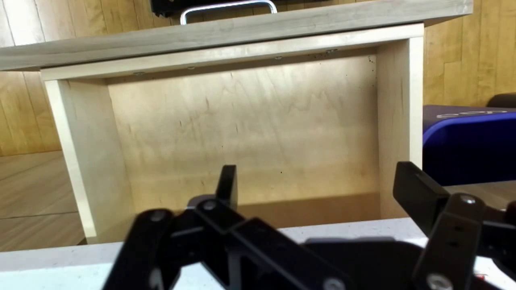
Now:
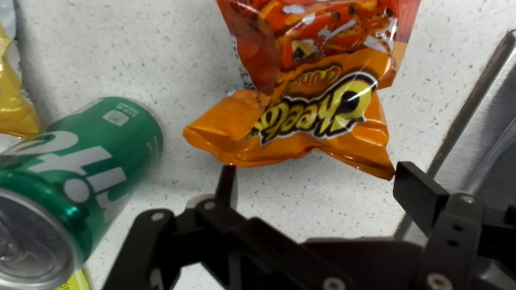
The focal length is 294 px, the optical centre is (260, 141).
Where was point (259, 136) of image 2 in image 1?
out of view
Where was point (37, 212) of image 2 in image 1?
out of view
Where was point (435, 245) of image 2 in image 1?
on the gripper
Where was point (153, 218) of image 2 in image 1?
on the gripper
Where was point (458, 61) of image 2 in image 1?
out of view
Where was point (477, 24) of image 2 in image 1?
out of view
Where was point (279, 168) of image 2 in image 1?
out of view
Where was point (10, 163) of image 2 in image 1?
out of view
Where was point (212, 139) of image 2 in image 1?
out of view
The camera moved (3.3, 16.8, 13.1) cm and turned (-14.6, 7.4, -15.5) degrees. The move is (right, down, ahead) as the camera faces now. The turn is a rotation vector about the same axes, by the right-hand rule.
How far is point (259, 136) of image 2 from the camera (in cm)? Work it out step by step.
Match in image 1: out of view, so can't triangulate
Depth ≈ 14.5 cm
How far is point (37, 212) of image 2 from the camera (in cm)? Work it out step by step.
Match in image 1: out of view, so can't triangulate
Depth ≈ 10.4 cm
